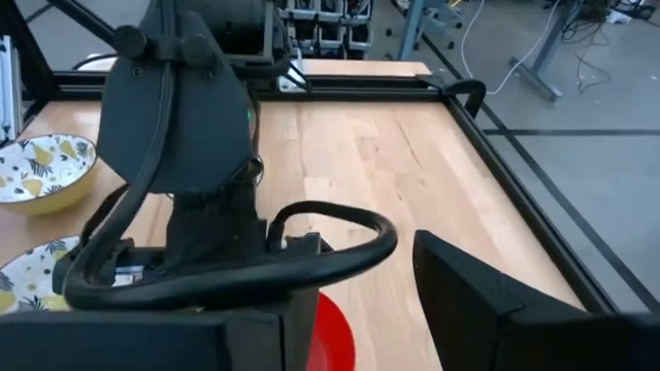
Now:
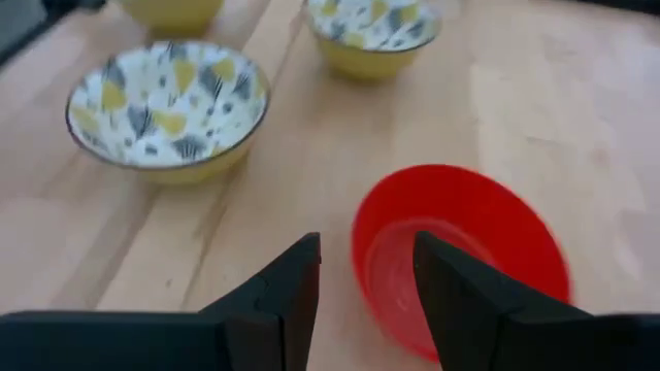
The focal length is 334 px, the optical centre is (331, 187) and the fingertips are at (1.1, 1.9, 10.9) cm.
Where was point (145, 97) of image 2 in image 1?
[33, 288]
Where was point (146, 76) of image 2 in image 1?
[31, 272]
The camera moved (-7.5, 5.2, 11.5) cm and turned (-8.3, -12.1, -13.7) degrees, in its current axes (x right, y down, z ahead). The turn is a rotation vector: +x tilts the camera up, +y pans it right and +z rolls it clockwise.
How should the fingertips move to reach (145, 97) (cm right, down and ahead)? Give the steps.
Match in image 1: (33, 288)
Lens distortion: small
Corrected for the turn = (33, 288) rotated by (8.3, 12.1, 13.7) degrees = (137, 173)
Shift in y = 173 - 97 = 76 px
Pixels from centre = 173 - 187 = -14 px
Depth = (focal length * move down - pixels from centre * move ahead) / shift = (334 * 5.2 - (-14) * 11.5) / 76 = (1736.8 - (-161)) / 76 = 1897.8 / 76 = 25.0 cm
Right of the camera ~ -14.1 cm
Down from the camera ~ -6.9 cm
Offset = (right, down, depth) - fingertips = (-14.1, -6.9, 25.0) - (1.1, 1.9, 10.9) = (-15.2, -8.8, 14.1) cm
Between the fingers? no
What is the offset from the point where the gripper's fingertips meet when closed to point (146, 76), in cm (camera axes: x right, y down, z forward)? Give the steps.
Match in image 1: (31, 272)
Lens distortion: small
Corrected for the turn = (31, 272) rotated by (8.3, 12.1, 13.7) degrees = (137, 160)
Shift in y = 160 - 76 = 84 px
Pixels from centre = 160 - 187 = -27 px
Depth = (focal length * move down - pixels from centre * move ahead) / shift = (334 * 5.2 - (-27) * 11.5) / 84 = (1736.8 - (-310.5)) / 84 = 2047.3 / 84 = 24.4 cm
Right of the camera ~ -13.7 cm
Down from the camera ~ -8.2 cm
Offset = (right, down, depth) - fingertips = (-13.7, -8.2, 24.4) - (1.1, 1.9, 10.9) = (-14.8, -10.1, 13.5) cm
Between the fingers? no
